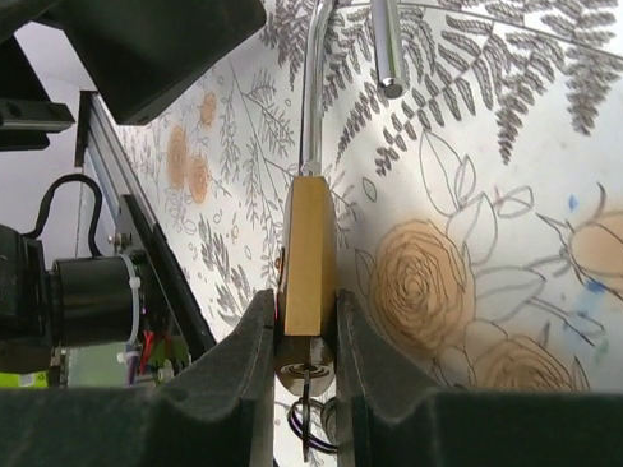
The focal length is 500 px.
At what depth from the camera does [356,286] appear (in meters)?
0.166

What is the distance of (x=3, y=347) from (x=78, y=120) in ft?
1.188

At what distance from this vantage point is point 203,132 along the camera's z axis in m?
0.278

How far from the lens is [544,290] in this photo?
110 millimetres

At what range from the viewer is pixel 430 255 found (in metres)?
0.139

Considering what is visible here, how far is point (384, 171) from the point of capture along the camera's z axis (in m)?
0.154

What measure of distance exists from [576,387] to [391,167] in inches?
3.05

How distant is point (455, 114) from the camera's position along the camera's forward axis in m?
0.131

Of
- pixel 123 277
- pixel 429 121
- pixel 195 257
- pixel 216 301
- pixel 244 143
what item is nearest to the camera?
pixel 429 121

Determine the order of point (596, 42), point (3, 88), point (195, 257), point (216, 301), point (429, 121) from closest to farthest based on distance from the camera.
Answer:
point (596, 42)
point (429, 121)
point (3, 88)
point (216, 301)
point (195, 257)

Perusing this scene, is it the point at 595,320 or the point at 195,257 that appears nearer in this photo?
the point at 595,320

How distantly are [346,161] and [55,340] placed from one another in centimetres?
24.4

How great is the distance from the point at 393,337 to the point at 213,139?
160 mm

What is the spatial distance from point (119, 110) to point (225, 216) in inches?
2.87

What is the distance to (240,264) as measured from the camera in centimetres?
23.9

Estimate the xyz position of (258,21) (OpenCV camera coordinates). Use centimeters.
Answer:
(-2.0, -8.0, 18.8)

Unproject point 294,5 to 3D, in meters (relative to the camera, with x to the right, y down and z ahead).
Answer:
(-0.007, -0.089, 0.196)

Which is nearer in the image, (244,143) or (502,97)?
(502,97)

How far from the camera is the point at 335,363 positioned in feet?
0.414

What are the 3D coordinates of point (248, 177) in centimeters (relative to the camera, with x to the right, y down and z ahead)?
(-2.9, -2.6, 23.2)

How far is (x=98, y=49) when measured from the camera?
0.657ft

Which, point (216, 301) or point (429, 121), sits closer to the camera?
point (429, 121)

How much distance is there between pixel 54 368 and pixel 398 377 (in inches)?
33.54
